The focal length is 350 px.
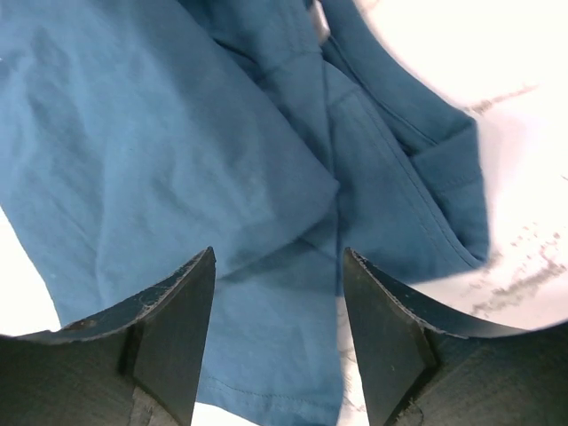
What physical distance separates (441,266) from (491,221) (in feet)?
0.092

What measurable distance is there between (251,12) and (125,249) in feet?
0.447

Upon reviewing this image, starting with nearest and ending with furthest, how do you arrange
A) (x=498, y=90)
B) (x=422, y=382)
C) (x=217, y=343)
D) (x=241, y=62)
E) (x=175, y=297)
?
(x=422, y=382) < (x=175, y=297) < (x=498, y=90) < (x=241, y=62) < (x=217, y=343)

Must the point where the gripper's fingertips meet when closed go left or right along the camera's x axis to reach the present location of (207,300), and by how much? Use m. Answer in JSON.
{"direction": "left", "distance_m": 0.027}

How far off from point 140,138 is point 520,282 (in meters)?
0.182

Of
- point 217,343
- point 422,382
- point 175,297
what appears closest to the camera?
point 422,382

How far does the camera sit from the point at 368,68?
0.152m

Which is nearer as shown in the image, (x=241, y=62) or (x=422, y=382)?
(x=422, y=382)

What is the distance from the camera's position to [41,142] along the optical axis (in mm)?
195

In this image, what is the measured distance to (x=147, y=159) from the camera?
16.8 centimetres

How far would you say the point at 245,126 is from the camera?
0.481 feet

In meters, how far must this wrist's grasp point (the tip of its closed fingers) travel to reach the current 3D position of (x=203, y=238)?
0.041

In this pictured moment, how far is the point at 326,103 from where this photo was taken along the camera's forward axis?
0.150 m

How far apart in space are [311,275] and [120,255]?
10.6 cm

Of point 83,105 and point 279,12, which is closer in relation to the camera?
point 279,12

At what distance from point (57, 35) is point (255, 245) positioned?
0.142 meters

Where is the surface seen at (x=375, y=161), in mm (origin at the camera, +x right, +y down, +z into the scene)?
(41, -23, 152)

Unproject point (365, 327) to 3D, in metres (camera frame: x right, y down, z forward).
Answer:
(0.027, 0.037, 0.114)

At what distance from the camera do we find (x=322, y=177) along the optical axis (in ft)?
0.502

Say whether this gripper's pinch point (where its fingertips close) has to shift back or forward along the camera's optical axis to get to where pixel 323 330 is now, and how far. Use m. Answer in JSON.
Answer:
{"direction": "forward", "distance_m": 0.033}

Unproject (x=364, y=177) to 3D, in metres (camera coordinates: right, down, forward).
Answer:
(0.036, -0.016, 0.154)

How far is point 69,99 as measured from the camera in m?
0.185

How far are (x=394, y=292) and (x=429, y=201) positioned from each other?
6.3 centimetres

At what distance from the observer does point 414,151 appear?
0.150 meters

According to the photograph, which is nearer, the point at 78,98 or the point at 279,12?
the point at 279,12

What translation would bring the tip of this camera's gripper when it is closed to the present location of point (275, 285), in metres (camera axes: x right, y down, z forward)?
(-0.002, 0.017, 0.033)

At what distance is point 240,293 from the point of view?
0.195 meters
